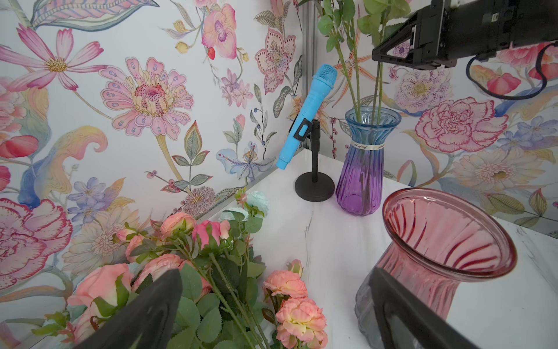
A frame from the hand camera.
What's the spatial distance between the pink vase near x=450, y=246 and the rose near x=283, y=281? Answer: around 21.4 cm
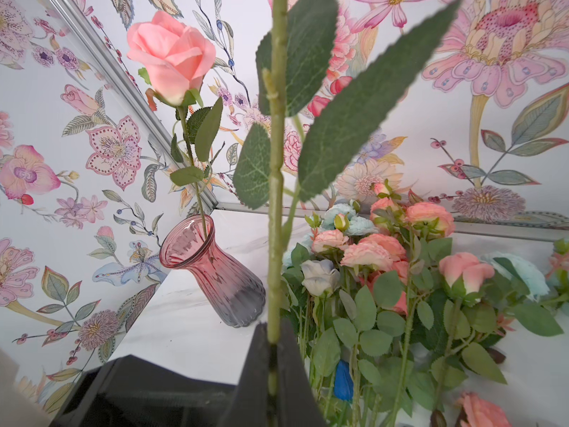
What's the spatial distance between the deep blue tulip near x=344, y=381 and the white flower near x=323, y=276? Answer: around 12.8 cm
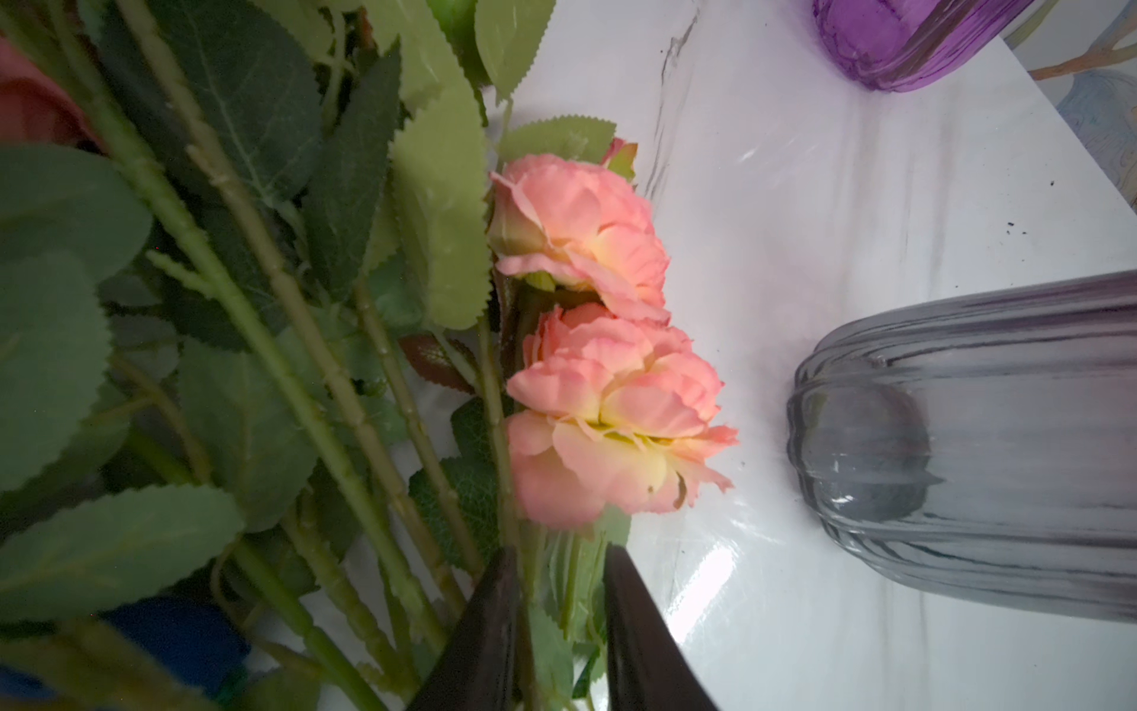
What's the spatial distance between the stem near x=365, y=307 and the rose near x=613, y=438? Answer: around 6.5 cm
